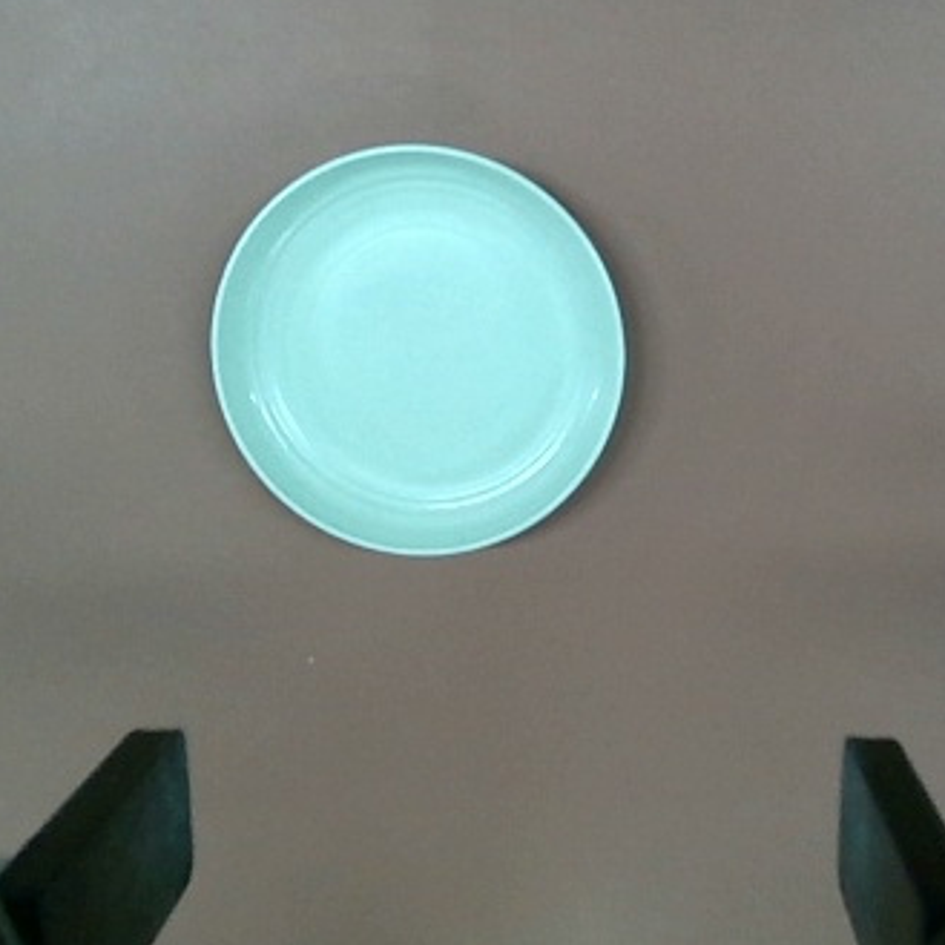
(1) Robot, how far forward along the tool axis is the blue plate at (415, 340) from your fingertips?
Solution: 0.39 m
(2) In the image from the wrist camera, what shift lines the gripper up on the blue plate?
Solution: 0.08 m to the left, 0.02 m up
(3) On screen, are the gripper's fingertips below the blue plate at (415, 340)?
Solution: yes
